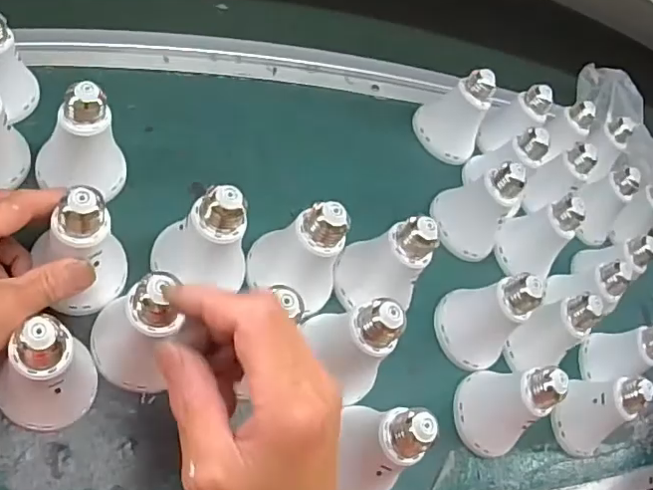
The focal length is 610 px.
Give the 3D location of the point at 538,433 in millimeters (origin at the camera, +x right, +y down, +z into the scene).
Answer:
(187, 143, 475)

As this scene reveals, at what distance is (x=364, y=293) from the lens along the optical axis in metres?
0.435

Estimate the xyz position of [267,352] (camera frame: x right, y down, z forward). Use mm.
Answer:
(-23, 42, 239)

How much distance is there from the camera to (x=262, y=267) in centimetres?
41.5

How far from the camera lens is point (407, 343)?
0.468 metres

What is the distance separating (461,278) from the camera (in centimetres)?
50.8

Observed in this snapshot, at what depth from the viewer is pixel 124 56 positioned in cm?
48.5

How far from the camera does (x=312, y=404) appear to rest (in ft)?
0.784

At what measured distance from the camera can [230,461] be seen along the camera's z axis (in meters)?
0.241

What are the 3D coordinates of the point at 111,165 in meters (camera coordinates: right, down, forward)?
(-0.147, -0.057, 0.406)

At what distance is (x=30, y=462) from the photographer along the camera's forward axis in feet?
1.026

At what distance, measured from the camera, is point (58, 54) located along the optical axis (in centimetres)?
46.4
